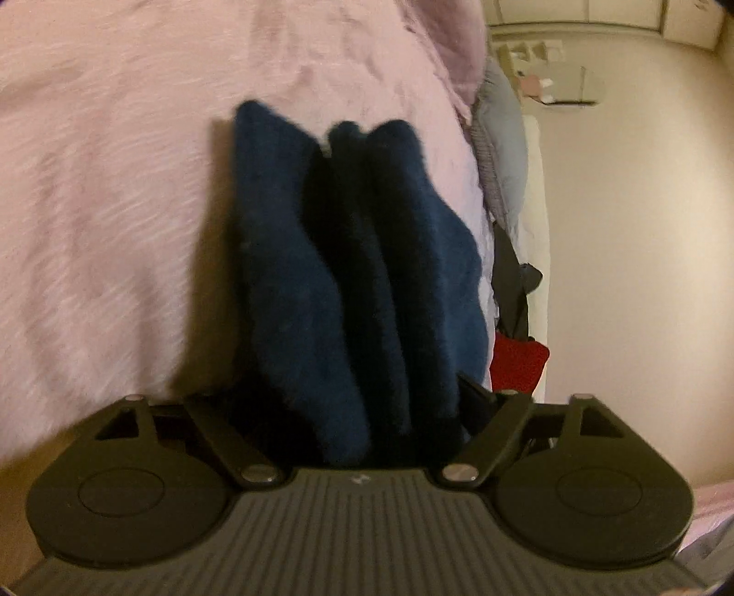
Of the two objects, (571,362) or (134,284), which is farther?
(571,362)

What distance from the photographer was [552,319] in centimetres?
145.3

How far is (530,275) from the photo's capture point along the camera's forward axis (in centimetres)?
122.5

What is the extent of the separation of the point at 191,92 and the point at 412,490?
139mm

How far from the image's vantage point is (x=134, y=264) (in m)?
0.082

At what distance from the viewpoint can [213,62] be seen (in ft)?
0.351

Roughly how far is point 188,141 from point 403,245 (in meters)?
0.084

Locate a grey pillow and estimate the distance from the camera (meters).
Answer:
[505,151], 0.746 meters

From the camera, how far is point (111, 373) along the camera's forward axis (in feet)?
0.234

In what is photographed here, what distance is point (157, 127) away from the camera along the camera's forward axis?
8.8cm

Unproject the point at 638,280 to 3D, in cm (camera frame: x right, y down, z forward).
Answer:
(136.3, -5.7, 127.8)

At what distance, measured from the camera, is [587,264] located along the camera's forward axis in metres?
1.403

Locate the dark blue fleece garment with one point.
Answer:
(349, 275)

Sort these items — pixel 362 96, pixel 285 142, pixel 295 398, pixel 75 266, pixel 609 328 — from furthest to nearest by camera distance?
pixel 609 328 → pixel 362 96 → pixel 285 142 → pixel 295 398 → pixel 75 266

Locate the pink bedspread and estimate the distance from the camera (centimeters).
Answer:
(115, 184), 7.5 centimeters

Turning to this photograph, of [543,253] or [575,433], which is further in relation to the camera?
[543,253]

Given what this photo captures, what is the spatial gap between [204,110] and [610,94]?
7.563 ft

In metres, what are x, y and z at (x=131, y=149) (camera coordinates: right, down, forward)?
(-0.069, -0.043, 0.079)

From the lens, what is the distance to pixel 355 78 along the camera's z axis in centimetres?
22.8

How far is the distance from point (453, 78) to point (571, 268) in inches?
49.65
